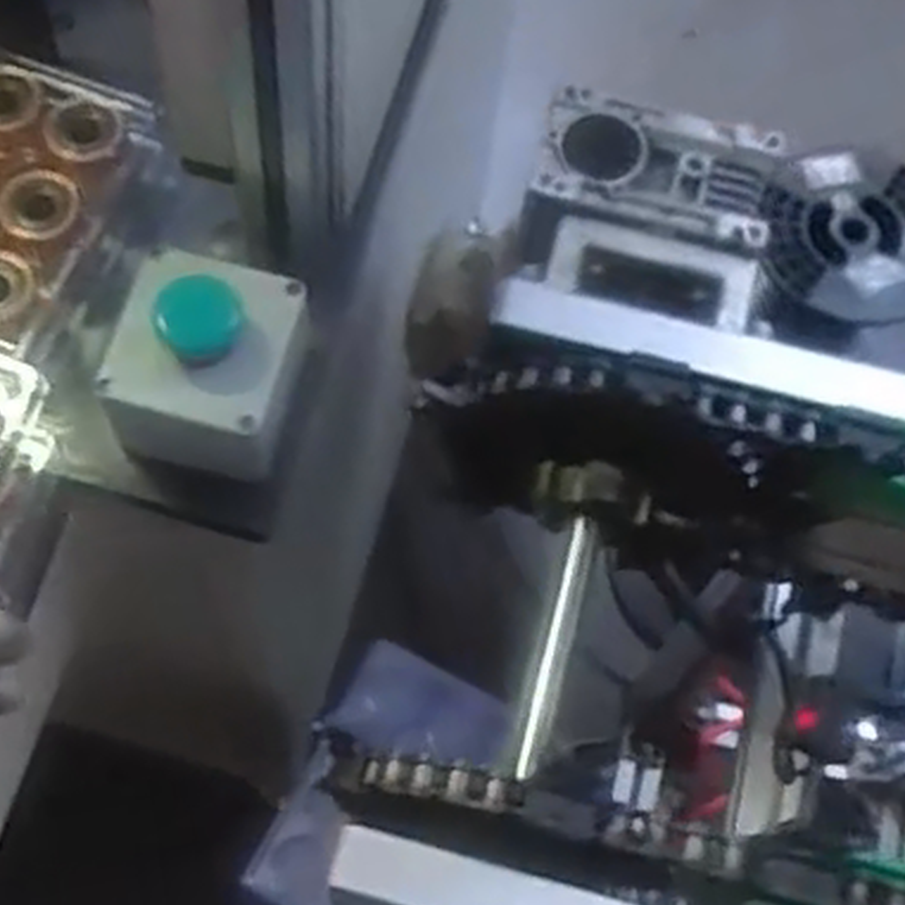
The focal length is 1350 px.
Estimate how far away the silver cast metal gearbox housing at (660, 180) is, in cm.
71.3
